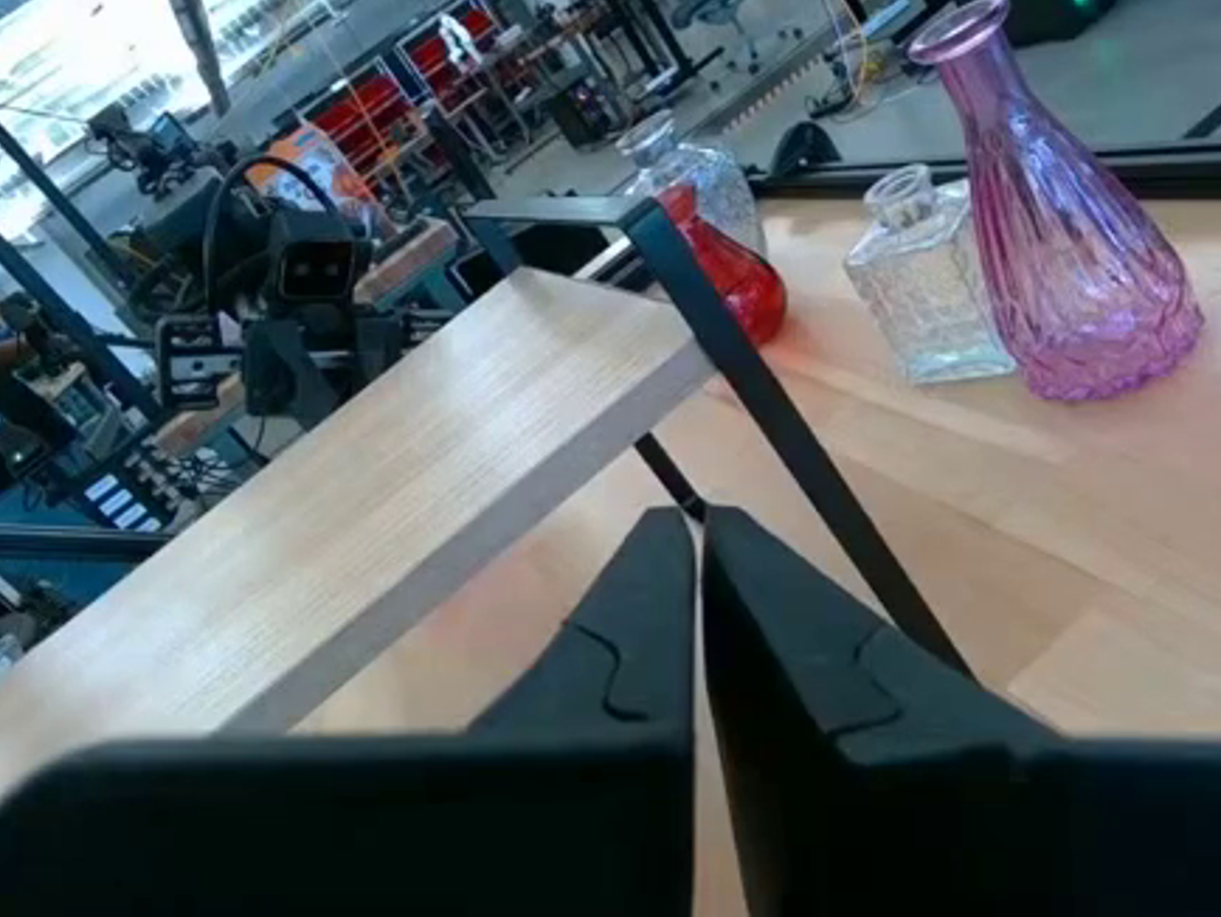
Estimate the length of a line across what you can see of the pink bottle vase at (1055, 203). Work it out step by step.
Real span ≈ 15.0 cm
Edges: (981, 1), (1124, 389)
Span in pixels = √((1124 − 981)² + (389 − 1)²) = 414 px
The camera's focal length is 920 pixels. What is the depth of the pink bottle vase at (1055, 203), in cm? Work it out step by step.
Depth = focal length × real span / span in pixels = 920 × 15.0 / 414 = 33.3 cm
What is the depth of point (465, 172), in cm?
354.6
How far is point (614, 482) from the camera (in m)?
0.51
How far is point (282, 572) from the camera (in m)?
0.26
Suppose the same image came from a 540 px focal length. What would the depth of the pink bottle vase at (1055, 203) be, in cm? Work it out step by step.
Depth = focal length × real span / span in pixels = 540 × 15.0 / 414 = 19.6 cm
